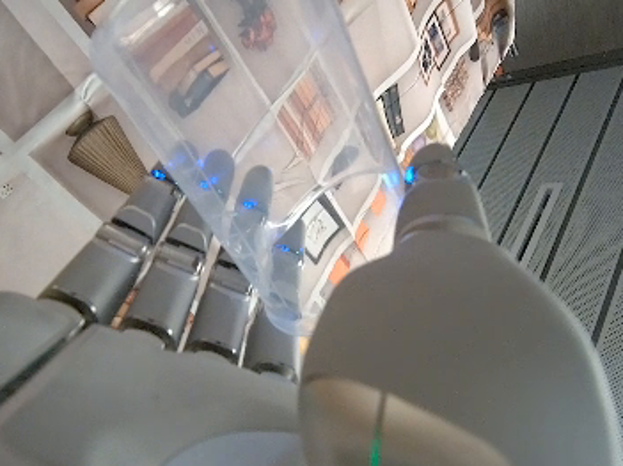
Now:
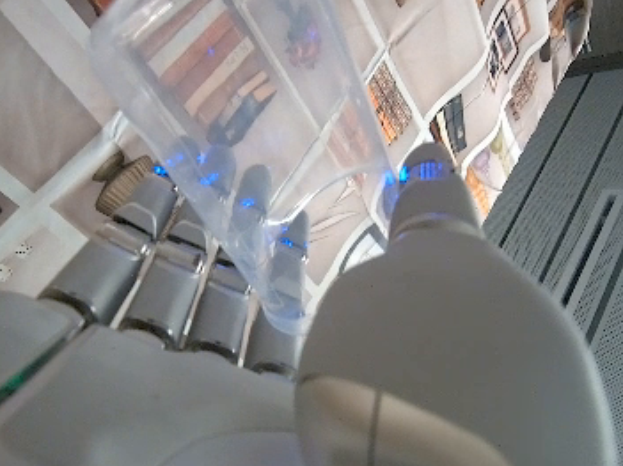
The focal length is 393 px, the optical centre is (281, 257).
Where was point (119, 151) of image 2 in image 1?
[89, 110]
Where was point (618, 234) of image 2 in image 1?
[553, 222]
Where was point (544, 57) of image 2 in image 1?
[473, 57]
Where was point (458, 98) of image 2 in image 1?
[394, 87]
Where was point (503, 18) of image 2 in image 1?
[434, 21]
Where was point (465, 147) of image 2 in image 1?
[403, 132]
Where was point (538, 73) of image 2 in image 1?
[469, 71]
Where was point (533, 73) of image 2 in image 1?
[464, 71]
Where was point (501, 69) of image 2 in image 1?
[433, 65]
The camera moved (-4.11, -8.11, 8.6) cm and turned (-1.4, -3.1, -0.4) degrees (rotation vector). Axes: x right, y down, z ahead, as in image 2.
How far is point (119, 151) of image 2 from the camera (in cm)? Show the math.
Same point in image 1: (89, 110)
Lens distortion: small, but non-square pixels can throw off triangulation
Depth ≈ 42.4 cm
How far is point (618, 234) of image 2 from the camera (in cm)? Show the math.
Same point in image 1: (553, 222)
Lens distortion: small
Corrected for the turn = (553, 222) rotated by (1.4, 3.1, 0.4) degrees = (587, 213)
Disparity in x = 587 − 618 = -31 px
Pixels from centre = 587 − 281 = 306 px
Depth = (focal length × move right − pixels from centre × move ahead) / disparity = (393 × (-4.11) − 306 × 8.6) / (-31) = (-1615.23 − 2631.6) / (-31) = -4246.83 / (-31) = 137.0 cm
